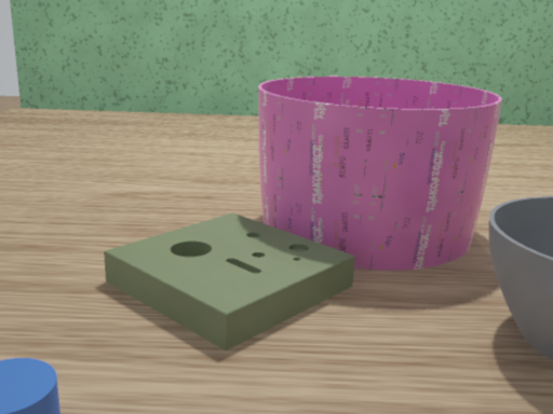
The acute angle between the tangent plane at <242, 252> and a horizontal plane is 0°.
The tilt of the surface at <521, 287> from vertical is 18°.
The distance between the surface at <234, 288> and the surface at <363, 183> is 0.105 m.
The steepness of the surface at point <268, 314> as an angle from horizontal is 90°.
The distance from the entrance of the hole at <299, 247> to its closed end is 0.003 m.
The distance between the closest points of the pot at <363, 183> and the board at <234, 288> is 0.010 m.
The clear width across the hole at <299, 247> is 0.012 m.
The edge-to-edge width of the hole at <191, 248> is 0.024 m.
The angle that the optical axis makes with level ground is 18°.
